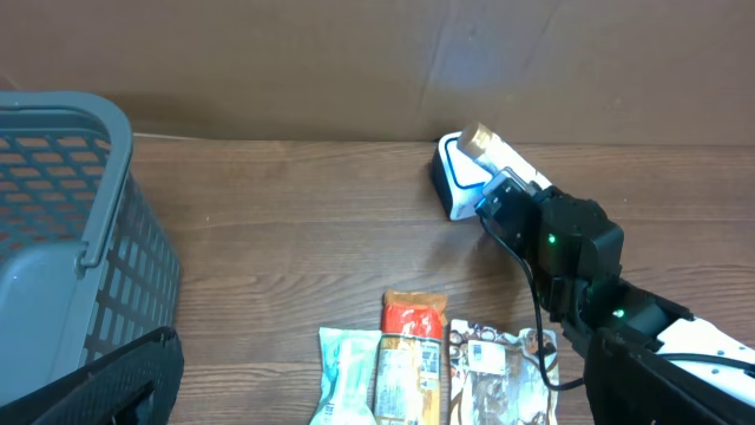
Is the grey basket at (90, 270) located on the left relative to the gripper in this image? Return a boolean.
true
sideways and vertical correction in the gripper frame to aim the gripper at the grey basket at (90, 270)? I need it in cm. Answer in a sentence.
In the gripper's own frame, pointing the fingers straight at the grey basket at (90, 270) calls for a shift of 22.8cm left and 10.0cm down.
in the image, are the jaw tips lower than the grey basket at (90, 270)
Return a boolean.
True.
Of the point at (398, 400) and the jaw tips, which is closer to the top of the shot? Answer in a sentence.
The jaw tips are closer to the top edge than the point at (398, 400).
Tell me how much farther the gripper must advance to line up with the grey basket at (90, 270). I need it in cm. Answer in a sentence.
Along the tool axis, the grey basket at (90, 270) sits beyond the tool tip by 17.7cm.
